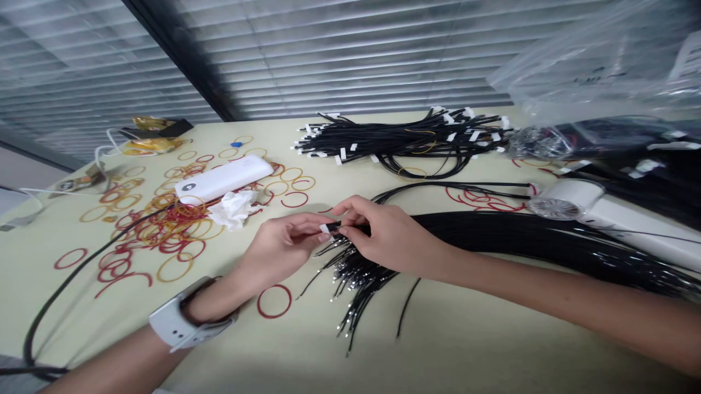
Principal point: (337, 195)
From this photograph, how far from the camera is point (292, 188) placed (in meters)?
0.287

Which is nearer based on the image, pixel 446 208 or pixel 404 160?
pixel 446 208

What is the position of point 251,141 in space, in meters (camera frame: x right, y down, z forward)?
(-0.203, -0.171, 0.407)

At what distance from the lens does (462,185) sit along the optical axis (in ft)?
0.827

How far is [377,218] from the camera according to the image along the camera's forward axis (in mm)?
151

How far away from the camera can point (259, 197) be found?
0.282 meters

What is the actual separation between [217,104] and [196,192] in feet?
1.218

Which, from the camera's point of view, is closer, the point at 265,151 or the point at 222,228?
the point at 222,228

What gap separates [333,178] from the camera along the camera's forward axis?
291mm

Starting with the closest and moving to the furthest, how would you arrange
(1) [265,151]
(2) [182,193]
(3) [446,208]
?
(3) [446,208] < (2) [182,193] < (1) [265,151]

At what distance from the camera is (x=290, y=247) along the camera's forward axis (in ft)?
0.551

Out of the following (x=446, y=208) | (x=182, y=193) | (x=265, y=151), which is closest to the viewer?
(x=446, y=208)

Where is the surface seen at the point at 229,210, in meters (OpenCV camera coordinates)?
(-0.137, 0.025, 0.220)

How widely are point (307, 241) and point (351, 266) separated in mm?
59

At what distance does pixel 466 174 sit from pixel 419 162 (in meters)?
0.073

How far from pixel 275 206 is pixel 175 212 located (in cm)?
15.8

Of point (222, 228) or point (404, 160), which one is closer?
point (222, 228)

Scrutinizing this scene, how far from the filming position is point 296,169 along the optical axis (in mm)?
318

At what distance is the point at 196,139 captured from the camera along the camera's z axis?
1.450ft

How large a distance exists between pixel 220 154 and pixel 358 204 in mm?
375

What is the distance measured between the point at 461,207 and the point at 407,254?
14.5 cm

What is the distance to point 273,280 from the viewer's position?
0.151m

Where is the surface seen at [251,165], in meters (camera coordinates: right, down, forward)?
(-0.144, -0.067, 0.291)
